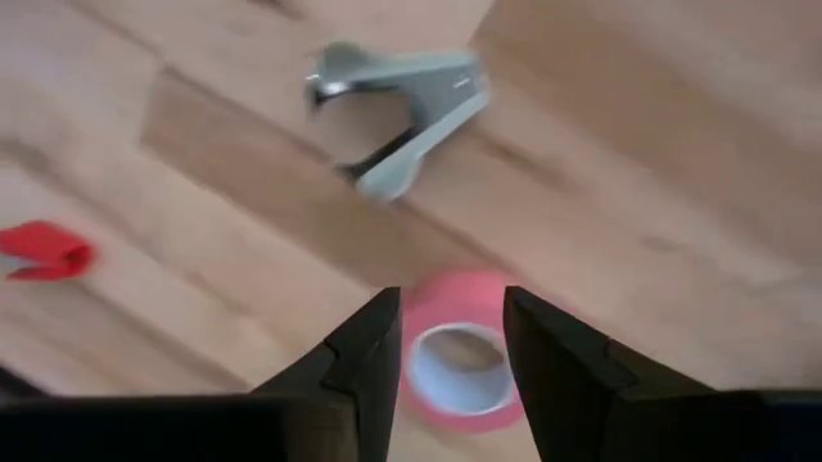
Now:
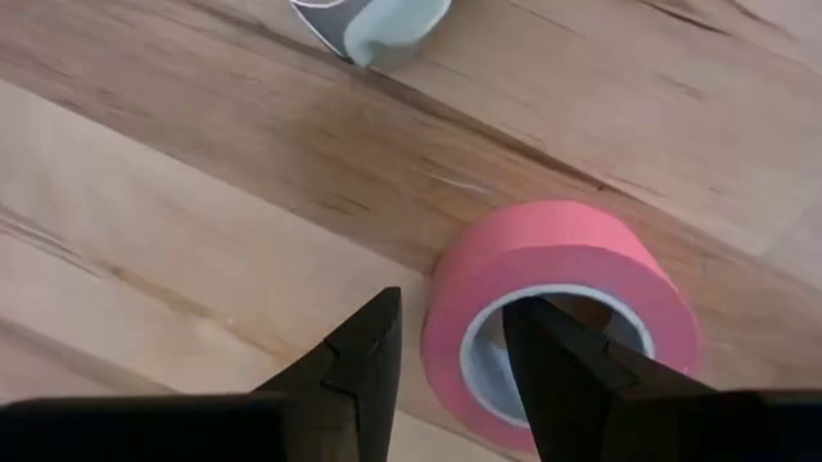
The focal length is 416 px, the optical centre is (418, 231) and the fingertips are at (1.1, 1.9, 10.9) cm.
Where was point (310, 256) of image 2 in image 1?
[322, 284]
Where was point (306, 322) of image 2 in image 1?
[314, 328]
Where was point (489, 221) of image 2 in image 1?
[434, 279]
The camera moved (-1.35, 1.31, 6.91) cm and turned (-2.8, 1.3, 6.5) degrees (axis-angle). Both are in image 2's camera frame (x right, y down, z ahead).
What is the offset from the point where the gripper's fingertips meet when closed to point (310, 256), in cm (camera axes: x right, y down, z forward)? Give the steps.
In image 1: (322, 284)
Lens distortion: small
Without the rotation = (322, 284) rotated by (2.8, -1.3, -6.5) degrees = (318, 275)
Shift in y = 275 - 256 = 19 px
Pixels from centre = 275 - 231 = 44 px
Depth = (focal length · move down - pixels from centre · move ahead) / shift = (416 · 1.31 - 44 · 6.91) / 19 = (544.96 - 304.04) / 19 = 240.92 / 19 = 12.7 cm
Right of the camera = (x - centre x) · depth / focal length = (310 - 418) · 12.7 / 416 = -3.3 cm
Down from the camera = (y - centre y) · depth / focal length = (256 - 231) · 12.7 / 416 = 0.8 cm
From the fingertips = (right, down, depth) - fingertips = (-3.3, 0.8, 12.7) - (1.1, 1.9, 10.9) = (-4.4, -1.1, 1.8) cm
Would closing now pinch that exact spot? no
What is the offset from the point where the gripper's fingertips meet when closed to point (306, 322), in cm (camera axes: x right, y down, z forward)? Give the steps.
In image 1: (314, 328)
Lens distortion: small
Without the rotation = (314, 328) rotated by (2.8, -1.3, -6.5) degrees = (316, 319)
Shift in x = 316 - 306 = 10 px
Pixels from centre = 316 - 418 = -102 px
Depth = (focal length · move right - pixels from centre · move ahead) / shift = (416 · (-1.35) - (-102) · 6.91) / 10 = (-561.6 - (-704.82)) / 10 = 143.22 / 10 = 14.3 cm
Right of the camera = (x - centre x) · depth / focal length = (306 - 418) · 14.3 / 416 = -3.9 cm
Down from the camera = (y - centre y) · depth / focal length = (322 - 231) · 14.3 / 416 = 3.1 cm
From the fingertips = (right, down, depth) - fingertips = (-3.9, 3.1, 14.3) - (1.1, 1.9, 10.9) = (-5.0, 1.2, 3.4) cm
Would closing now pinch that exact spot? no
